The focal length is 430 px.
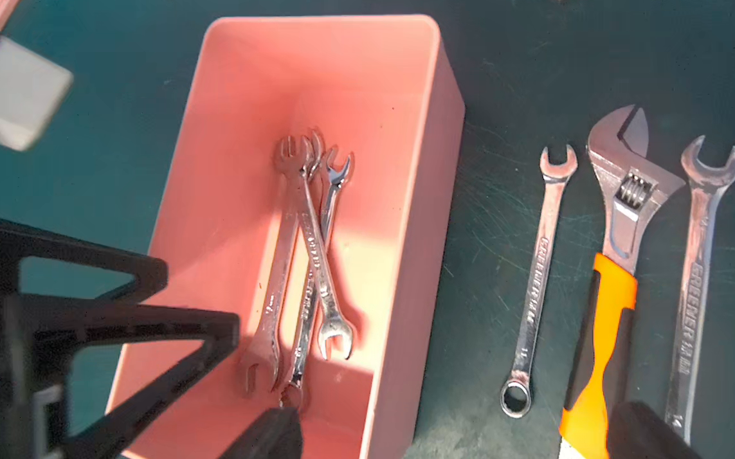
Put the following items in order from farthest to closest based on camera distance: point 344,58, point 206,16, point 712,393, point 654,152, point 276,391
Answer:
point 206,16 > point 276,391 > point 344,58 > point 654,152 > point 712,393

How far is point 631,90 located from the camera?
238mm

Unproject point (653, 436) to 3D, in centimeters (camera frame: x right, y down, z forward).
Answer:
(5.3, 3.6, 7.5)

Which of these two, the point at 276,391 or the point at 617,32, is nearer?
the point at 617,32

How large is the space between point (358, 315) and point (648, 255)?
0.185m

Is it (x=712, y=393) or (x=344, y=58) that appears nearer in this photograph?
(x=712, y=393)

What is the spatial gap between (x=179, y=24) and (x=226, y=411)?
323mm

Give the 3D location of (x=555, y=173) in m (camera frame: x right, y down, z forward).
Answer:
(0.116, -0.033, 0.250)

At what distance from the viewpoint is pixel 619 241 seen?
227mm

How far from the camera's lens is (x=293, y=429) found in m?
0.102

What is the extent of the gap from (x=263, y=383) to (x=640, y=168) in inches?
10.97

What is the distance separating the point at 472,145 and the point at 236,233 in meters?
0.174

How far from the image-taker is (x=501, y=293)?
25.9 centimetres

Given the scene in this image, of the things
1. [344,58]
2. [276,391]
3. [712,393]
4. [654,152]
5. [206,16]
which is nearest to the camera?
[712,393]

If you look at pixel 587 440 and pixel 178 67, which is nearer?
pixel 587 440

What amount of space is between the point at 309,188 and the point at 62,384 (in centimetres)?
19.6

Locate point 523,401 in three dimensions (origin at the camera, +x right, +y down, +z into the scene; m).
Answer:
(0.091, 0.093, 0.245)

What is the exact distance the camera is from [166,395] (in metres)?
0.191

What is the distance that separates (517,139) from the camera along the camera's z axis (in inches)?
10.51

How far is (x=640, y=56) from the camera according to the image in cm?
23.8

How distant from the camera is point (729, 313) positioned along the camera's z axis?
0.203 m

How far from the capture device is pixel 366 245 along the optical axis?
1.003ft

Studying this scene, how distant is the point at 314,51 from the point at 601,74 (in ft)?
0.603
